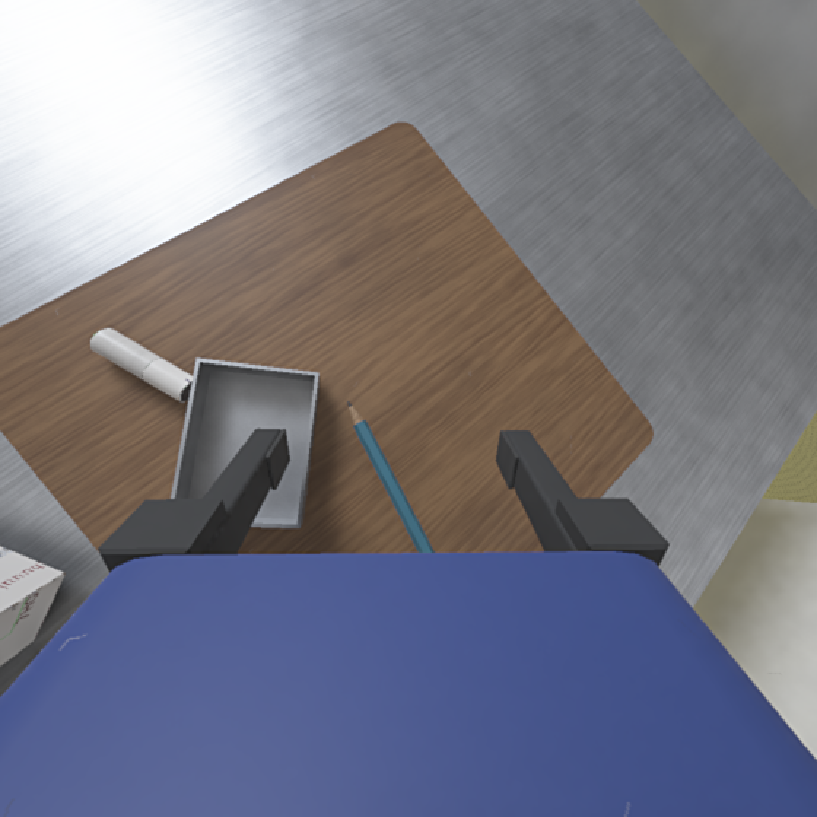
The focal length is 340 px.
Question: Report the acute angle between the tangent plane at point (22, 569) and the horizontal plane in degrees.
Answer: 73

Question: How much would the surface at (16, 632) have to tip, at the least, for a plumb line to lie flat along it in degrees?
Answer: 0

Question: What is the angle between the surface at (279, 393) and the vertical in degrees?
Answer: 90

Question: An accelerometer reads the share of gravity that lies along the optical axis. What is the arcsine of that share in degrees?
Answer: 76

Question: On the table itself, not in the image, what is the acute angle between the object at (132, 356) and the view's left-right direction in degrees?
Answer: 30

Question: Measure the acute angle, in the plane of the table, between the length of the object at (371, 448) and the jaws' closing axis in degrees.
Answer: 61

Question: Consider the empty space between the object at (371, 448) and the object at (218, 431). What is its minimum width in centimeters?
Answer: 1.7

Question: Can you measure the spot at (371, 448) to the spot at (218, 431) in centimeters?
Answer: 8.4

